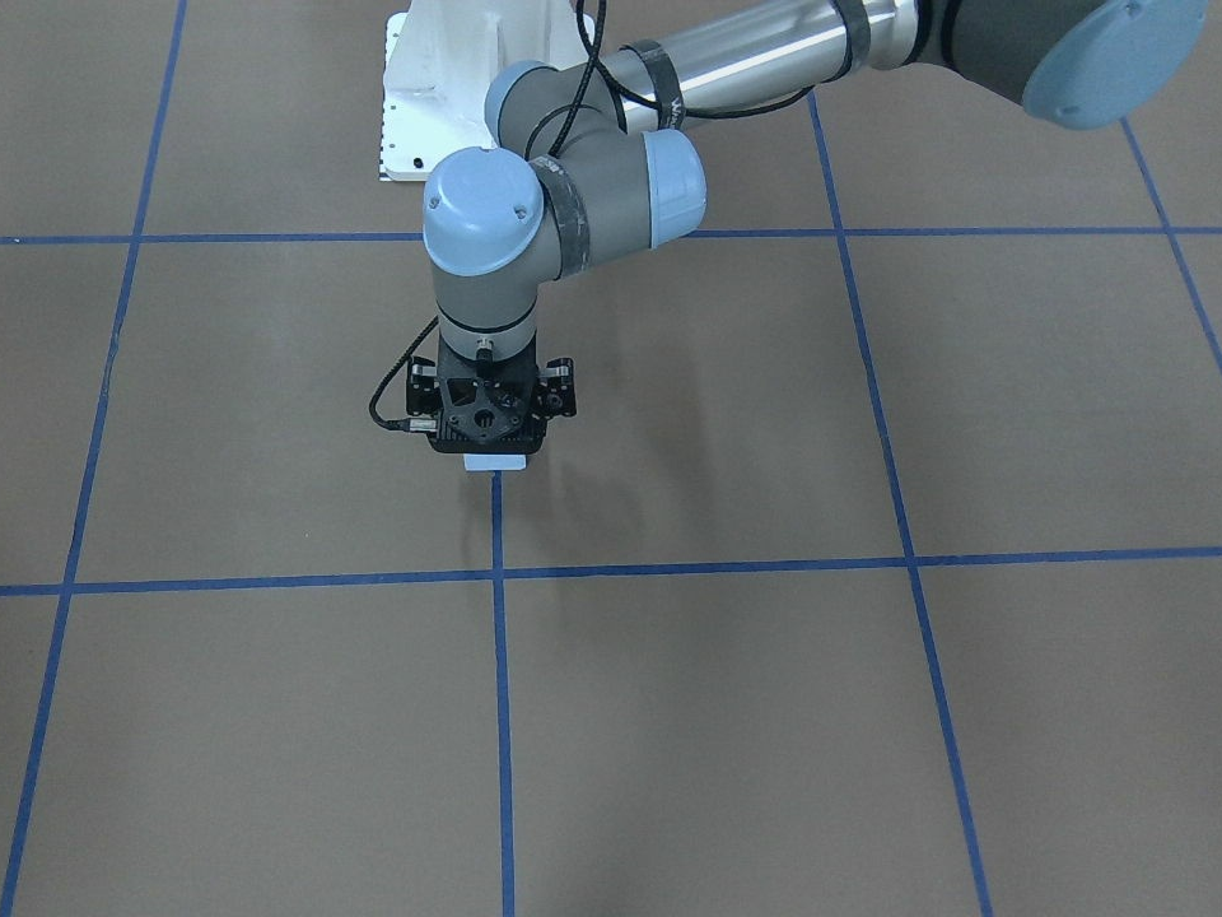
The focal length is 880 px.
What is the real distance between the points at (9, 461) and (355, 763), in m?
0.46
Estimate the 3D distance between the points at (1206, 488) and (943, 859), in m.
0.49
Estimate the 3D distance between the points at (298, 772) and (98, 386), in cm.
44.4
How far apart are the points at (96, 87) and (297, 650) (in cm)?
74.9
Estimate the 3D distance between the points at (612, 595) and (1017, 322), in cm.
56.1
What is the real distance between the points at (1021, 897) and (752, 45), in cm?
73.7
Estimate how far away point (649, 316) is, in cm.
96.3
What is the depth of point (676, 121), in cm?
69.9
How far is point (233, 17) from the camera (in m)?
1.12
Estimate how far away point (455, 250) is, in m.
0.55
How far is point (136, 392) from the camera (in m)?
0.89
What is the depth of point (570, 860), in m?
0.73
